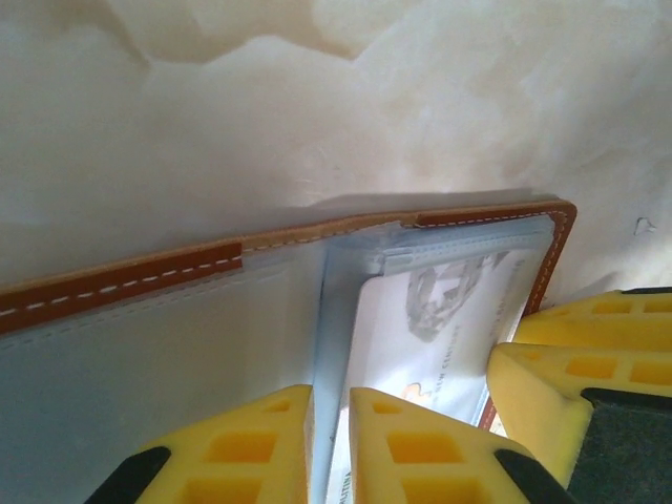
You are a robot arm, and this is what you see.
Question: How far apart are the surface at [226, 396] and the card holder seen at [126, 278] in real space, point to point? Tell me briefly.
Answer: That's roughly 1.4 inches.

Question: Estimate how far the surface at [16, 323] lies from the surface at [34, 373] in the physical scene. Tell me briefly.
Answer: About 0.4 inches, straight-line.

Question: Find the distance between the surface at [581, 36] and the surface at [330, 460]. Tell me briefly.
Answer: They're about 4.7 inches apart.

Question: Please tell me the depth of the card holder seen at [126, 278] as seen from the camera. Tell me briefly.
Answer: Roughly 2.8 inches.

Question: Is the surface at [584, 77] at less than 8 inches from the camera? Yes or no?
Answer: yes

Question: Along the viewing direction, how far away is the surface at [581, 36]? Tell me briefly.
Answer: Looks like 3.7 inches.

Question: What's the camera depth reading for the surface at [16, 323]? Tell me briefly.
Answer: The camera is 2.6 inches from the surface at [16, 323].

Question: So which is further, the surface at [626, 286] or the surface at [330, 460]? Tell me briefly.
Answer: The surface at [626, 286] is the more distant one.

